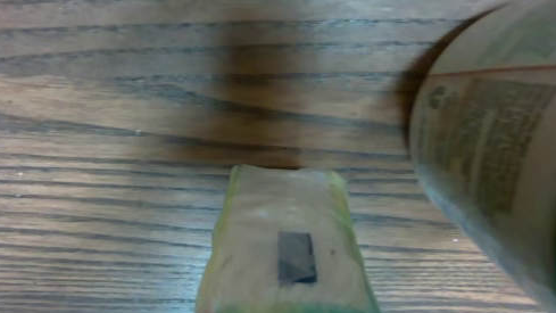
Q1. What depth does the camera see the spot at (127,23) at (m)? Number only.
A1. 0.100

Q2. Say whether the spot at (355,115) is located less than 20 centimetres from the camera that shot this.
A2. yes

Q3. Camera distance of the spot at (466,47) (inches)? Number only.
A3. 3.6

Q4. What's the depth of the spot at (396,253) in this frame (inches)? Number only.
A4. 4.9

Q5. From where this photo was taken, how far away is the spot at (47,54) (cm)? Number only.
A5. 10.1

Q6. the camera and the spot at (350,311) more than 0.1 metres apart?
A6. no

